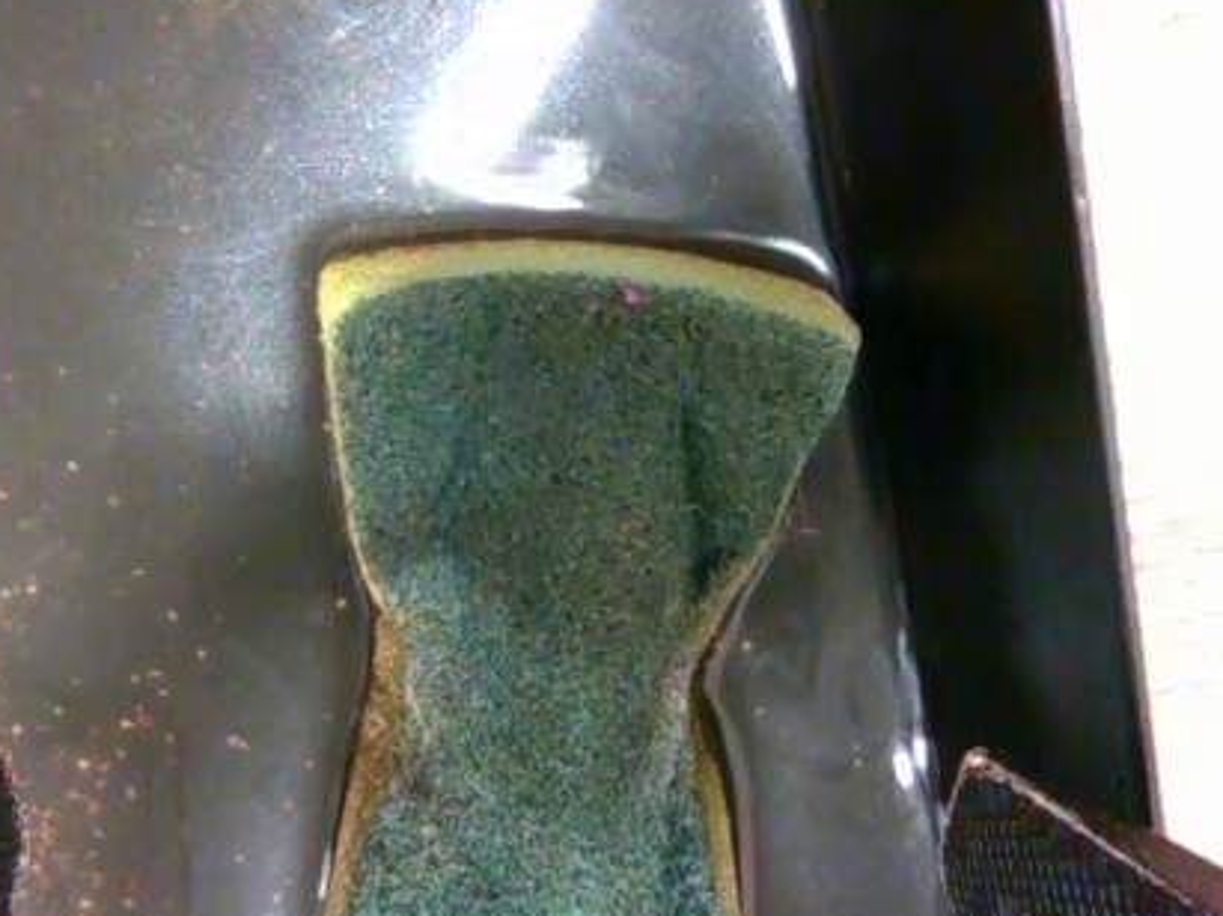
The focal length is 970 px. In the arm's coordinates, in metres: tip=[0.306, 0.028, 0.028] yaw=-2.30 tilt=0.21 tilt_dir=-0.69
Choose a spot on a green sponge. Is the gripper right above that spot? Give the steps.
Green sponge: pixel (563, 572)
Going straight down, the gripper lands at: (479, 729)
Error right in the picture ≈ 0.010 m
Error up in the picture ≈ 0.018 m
Picture right, in the arm's axes = (cos(yaw), sin(yaw)) = (cos(-2.30), sin(-2.30)) = (-0.666, -0.746)
Picture up, in the arm's axes = (-sin(yaw), cos(yaw)) = (0.746, -0.666)
Move = error right × picture right + error up × picture up = 0.010 × (-0.666, -0.746) + 0.018 × (0.746, -0.666) = (0.007, -0.019) m
Target = tip + move = (0.306, 0.028) + (0.007, -0.019) = (0.313, 0.009) m
Distance to move = √(0.007² + (-0.019)²) = 0.02025 m
Lined up (within 0.02 m)? 0.02025 ≥ 0.02, so no
